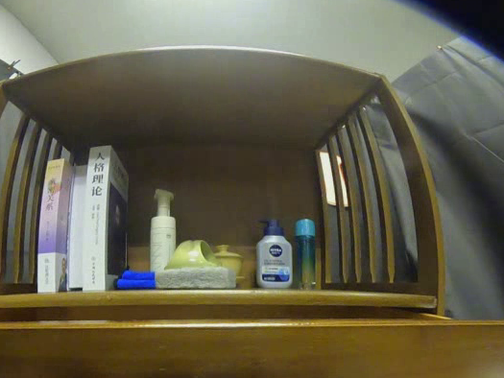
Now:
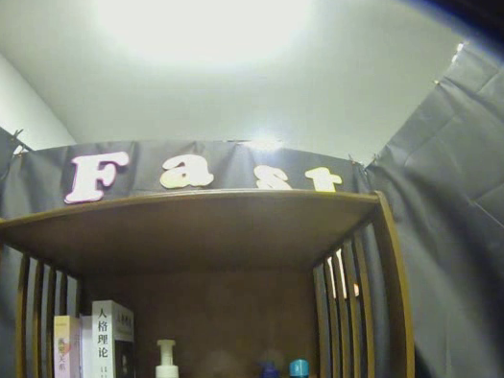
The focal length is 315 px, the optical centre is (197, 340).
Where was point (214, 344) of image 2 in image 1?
[213, 215]
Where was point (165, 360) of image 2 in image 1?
[162, 211]
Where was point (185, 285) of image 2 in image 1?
[184, 156]
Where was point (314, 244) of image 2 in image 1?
[318, 115]
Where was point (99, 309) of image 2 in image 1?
[96, 153]
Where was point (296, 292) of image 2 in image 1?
[298, 170]
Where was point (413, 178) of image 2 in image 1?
[412, 114]
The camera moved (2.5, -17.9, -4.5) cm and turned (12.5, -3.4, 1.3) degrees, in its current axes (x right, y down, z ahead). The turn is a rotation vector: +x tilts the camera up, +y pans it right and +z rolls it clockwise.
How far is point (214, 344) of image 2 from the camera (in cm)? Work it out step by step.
In image 1: (213, 215)
Lens distortion: too large to triangulate
Depth ≈ 69.1 cm
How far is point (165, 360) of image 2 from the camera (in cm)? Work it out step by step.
In image 1: (162, 211)
Lens distortion: too large to triangulate
Depth ≈ 60.1 cm
